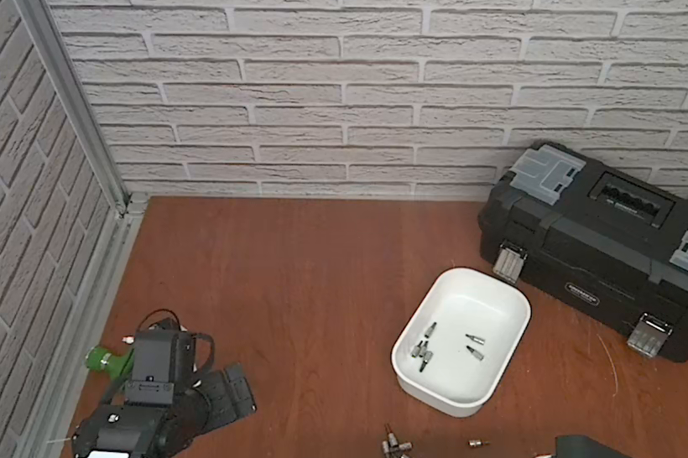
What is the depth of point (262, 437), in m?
0.914
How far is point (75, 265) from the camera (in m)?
1.106
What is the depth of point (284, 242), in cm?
114.9
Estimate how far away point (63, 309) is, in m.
1.062
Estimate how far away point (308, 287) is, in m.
1.095
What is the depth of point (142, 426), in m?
0.553
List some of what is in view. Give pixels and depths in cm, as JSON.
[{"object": "black plastic toolbox", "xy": [561, 221], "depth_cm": 96.1}]
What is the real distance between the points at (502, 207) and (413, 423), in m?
0.375
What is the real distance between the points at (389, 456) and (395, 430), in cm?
4.6
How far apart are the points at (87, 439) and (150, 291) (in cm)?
57.4
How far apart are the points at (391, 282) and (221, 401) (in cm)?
44.3
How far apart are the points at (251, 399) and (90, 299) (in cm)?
54.7
